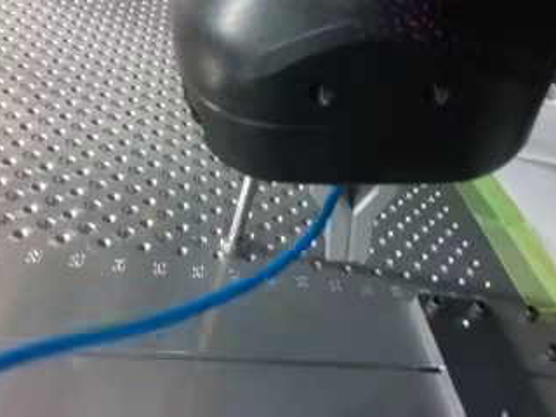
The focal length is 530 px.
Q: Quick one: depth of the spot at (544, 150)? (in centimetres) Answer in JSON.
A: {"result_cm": 56.5}
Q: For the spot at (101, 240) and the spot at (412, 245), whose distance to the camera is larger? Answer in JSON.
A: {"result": "spot at (412, 245)"}
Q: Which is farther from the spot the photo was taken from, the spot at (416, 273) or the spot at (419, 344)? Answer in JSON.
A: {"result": "spot at (416, 273)"}
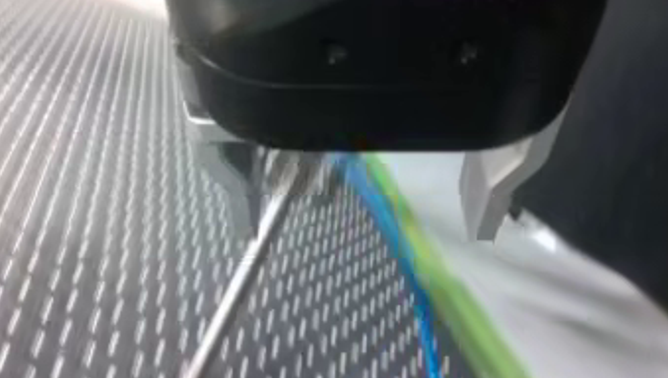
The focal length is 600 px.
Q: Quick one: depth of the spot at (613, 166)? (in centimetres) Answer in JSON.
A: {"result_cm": 77.7}
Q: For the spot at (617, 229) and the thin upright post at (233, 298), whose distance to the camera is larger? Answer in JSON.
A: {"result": "spot at (617, 229)"}
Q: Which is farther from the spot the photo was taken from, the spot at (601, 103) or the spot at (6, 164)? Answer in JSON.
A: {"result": "spot at (601, 103)"}
